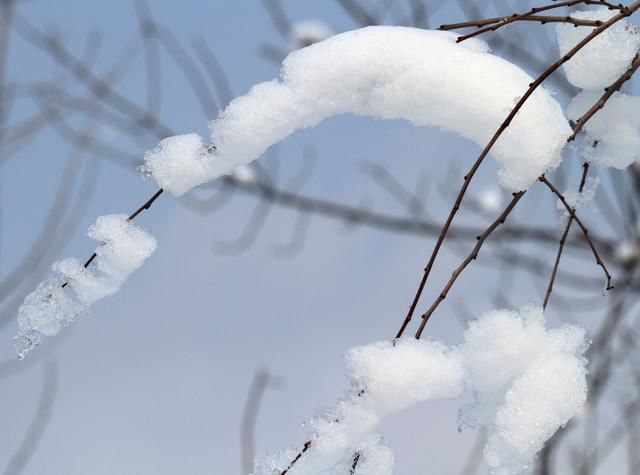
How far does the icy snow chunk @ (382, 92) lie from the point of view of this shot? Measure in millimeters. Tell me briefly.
The icy snow chunk @ (382, 92) lies at roughly 540 mm from the camera.
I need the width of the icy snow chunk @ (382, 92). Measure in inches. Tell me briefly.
The true width of the icy snow chunk @ (382, 92) is 1.6 in.
